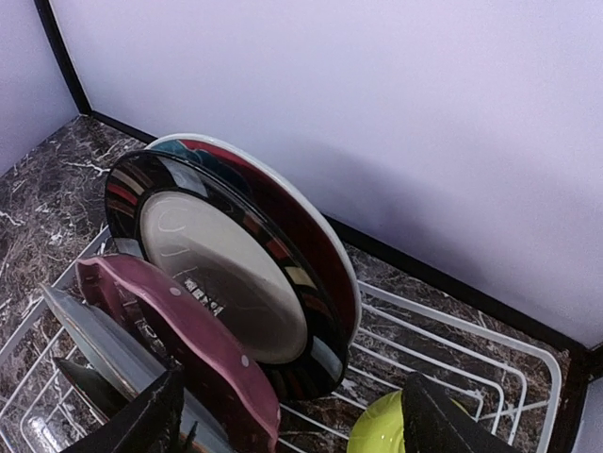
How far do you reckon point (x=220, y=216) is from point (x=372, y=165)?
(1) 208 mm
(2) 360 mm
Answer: 1
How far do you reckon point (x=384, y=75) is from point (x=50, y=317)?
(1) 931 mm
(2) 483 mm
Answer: 2
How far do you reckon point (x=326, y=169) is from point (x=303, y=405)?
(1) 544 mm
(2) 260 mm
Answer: 2
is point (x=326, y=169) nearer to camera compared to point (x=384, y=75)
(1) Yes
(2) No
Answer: 2
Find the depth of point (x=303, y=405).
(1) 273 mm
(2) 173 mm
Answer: 1
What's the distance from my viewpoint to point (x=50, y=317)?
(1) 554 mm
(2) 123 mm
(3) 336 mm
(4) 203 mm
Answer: 3
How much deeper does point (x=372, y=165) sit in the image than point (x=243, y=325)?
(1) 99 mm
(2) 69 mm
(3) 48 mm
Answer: 1
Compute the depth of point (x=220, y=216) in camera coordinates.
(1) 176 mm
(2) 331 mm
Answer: 1
